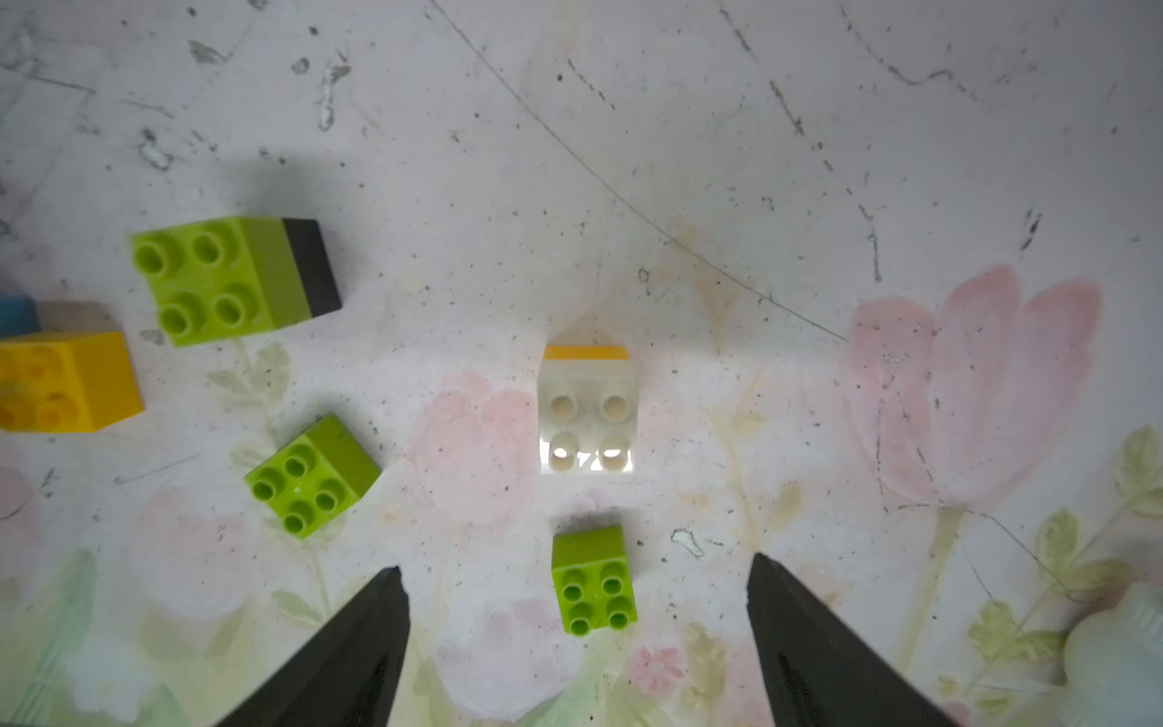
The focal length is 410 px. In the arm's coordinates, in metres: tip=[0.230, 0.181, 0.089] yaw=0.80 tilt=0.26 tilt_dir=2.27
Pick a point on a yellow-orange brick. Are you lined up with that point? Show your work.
Yellow-orange brick: pixel (94, 387)
Spot straight below the gripper: (573, 444)
Offset right in the image ~ -0.178 m
Offset up in the image ~ 0.027 m
Image right, in the arm's axes = (cos(yaw), sin(yaw)) = (cos(0.80), sin(0.80)) = (0.697, 0.717)
Image up, in the arm's axes = (-sin(yaw), cos(yaw)) = (-0.717, 0.697)
Move = offset right * image right + offset up * image up = -0.178 * (0.697, 0.717) + 0.027 * (-0.717, 0.697) = (-0.143, -0.109) m
New position = tip + move = (0.230, 0.181) + (-0.143, -0.109) = (0.087, 0.072) m
Distance to move = sqrt((-0.143)**2 + (-0.109)**2) = 0.180 m
Lined up (within 0.02 m)? 0.180 >= 0.02, so no
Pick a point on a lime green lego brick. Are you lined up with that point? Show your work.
Lime green lego brick: pixel (220, 271)
Spot straight below the gripper: (573, 444)
Offset right in the image ~ -0.103 m
Offset up in the image ~ 0.067 m
Image right, in the arm's axes = (cos(yaw), sin(yaw)) = (cos(0.80), sin(0.80)) = (0.697, 0.717)
Image up, in the arm's axes = (-sin(yaw), cos(yaw)) = (-0.717, 0.697)
Move = offset right * image right + offset up * image up = -0.103 * (0.697, 0.717) + 0.067 * (-0.717, 0.697) = (-0.120, -0.027) m
New position = tip + move = (0.230, 0.181) + (-0.120, -0.027) = (0.110, 0.154) m
Distance to move = sqrt((-0.120)**2 + (-0.027)**2) = 0.123 m
Lined up (within 0.02 m)? 0.123 >= 0.02, so no
